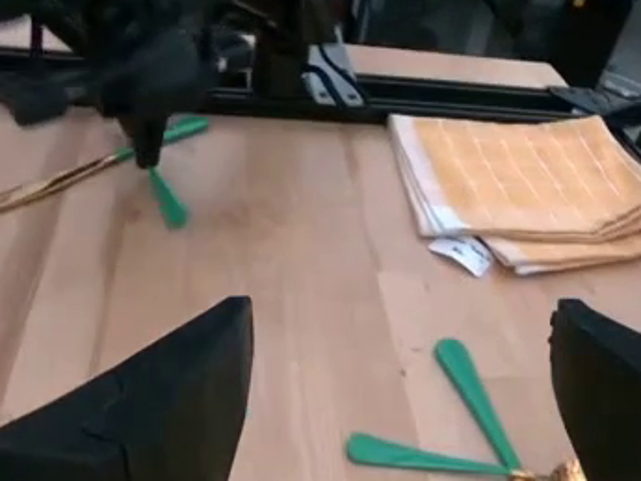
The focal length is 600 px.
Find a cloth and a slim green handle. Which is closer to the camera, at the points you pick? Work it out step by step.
Cloth: pixel (541, 188), depth ≈ 55.3 cm
Slim green handle: pixel (450, 351), depth ≈ 41.0 cm
Compare the depths: 41.0 < 55.3
Closer to the camera: slim green handle
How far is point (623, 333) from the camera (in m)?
0.089
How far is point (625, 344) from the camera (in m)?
0.085
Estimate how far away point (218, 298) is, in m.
0.416
